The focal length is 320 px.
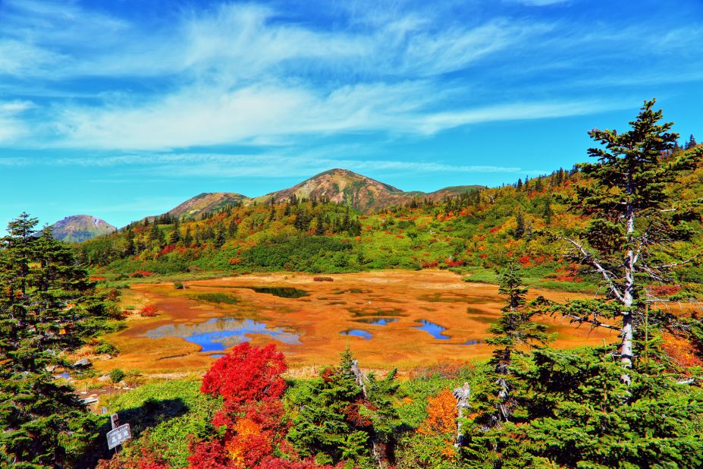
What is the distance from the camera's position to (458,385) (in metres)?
27.3

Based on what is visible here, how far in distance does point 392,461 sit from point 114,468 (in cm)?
1435

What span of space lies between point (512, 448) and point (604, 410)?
4451mm

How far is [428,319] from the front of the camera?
56.4m

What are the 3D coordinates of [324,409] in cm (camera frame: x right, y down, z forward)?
(-130, 832, 1515)

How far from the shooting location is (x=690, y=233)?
10.1m

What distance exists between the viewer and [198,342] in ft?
145

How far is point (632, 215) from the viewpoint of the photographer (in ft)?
35.2

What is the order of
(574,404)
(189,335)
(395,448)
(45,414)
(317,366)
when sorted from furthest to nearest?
(189,335)
(317,366)
(395,448)
(45,414)
(574,404)

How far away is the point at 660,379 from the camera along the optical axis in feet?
27.5

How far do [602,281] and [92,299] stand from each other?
22.9 metres

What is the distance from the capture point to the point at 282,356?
79.4 feet

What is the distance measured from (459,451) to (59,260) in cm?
2232

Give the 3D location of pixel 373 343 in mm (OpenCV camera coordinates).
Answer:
(2981, 14753, 43156)

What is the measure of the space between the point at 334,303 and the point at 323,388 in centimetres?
5288

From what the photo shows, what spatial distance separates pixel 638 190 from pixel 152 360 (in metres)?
44.6

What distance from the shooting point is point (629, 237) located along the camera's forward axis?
10.2 meters

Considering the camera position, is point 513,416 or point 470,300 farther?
point 470,300

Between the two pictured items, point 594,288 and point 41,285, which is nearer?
point 41,285

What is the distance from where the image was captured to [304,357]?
37125mm

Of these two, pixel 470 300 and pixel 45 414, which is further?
pixel 470 300

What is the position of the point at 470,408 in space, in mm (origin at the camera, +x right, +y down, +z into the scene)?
(6218, 9089, 16625)

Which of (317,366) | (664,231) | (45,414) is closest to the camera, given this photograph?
(664,231)
